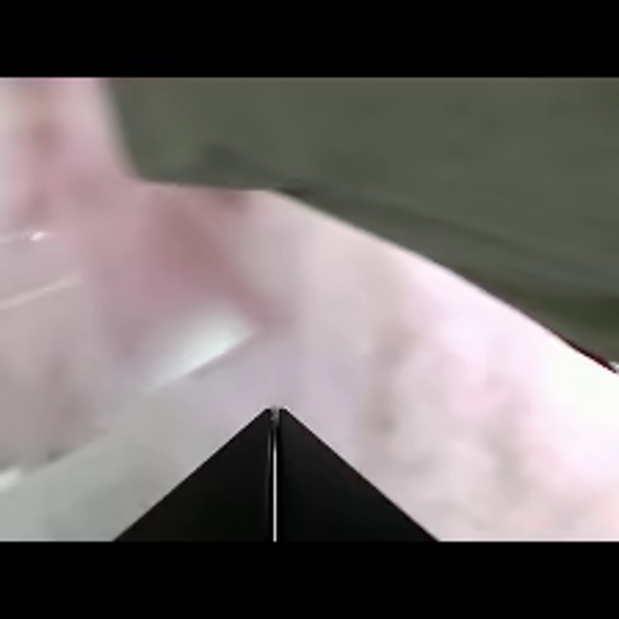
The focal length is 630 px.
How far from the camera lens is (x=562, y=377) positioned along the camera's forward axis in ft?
1.293

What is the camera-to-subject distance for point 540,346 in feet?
1.295
